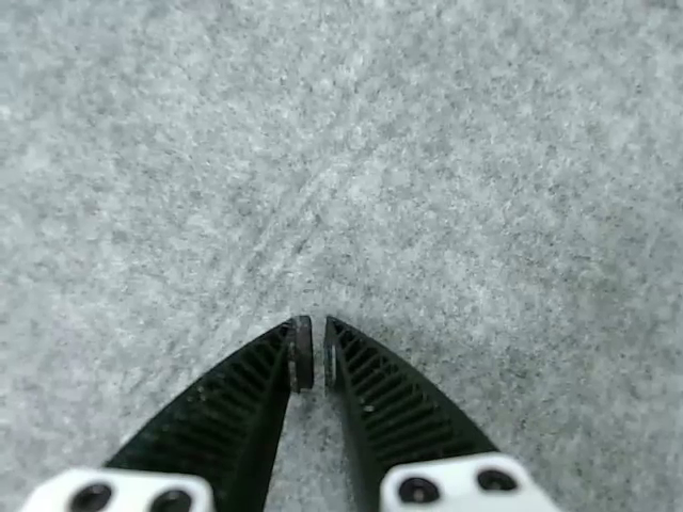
The depth at the spot at pixel (668, 302) is 133 mm.
The camera is separated from the spot at pixel (117, 468) by 79 mm.
The spot at pixel (329, 452) has a depth from the camera of 131 mm.
Measured from the camera, the spot at pixel (192, 283) is 136 mm away.
The depth at the spot at pixel (43, 412) is 135 mm.
In the real scene, the spot at pixel (192, 283) and the spot at pixel (668, 302) are separated by 131 mm, point to point.
The depth at the spot at pixel (542, 165) is 136 mm.
